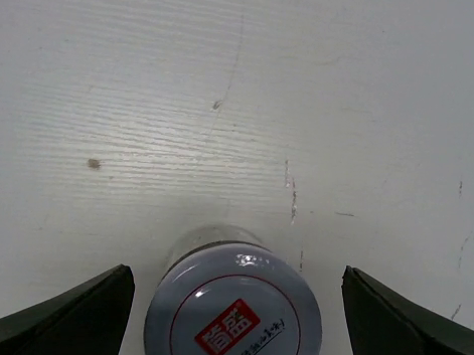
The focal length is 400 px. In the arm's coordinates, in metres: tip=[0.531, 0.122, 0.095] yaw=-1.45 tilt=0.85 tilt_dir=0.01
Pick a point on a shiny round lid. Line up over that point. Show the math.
Shiny round lid: at (231, 330)
Going straight down, the gripper lands at: (237, 277)
Offset right in the picture ≈ -0.003 m
Offset up in the picture ≈ -0.015 m
Picture right, in the arm's axes = (cos(yaw), sin(yaw)) = (cos(-1.45), sin(-1.45)) = (0.121, -0.993)
Picture up, in the arm's axes = (-sin(yaw), cos(yaw)) = (0.993, 0.121)
Move = offset right × picture right + offset up × picture up = -0.003 × (0.121, -0.993) + (-0.015) × (0.993, 0.121) = (-0.015, 0.001) m
Target = tip + move = (0.531, 0.122) + (-0.015, 0.001) = (0.516, 0.123) m
Length of the move = √((-0.015)² + 0.001²) = 0.015 m
Lined up already (within 0.02 m)? 0.015 < 0.02, so yes
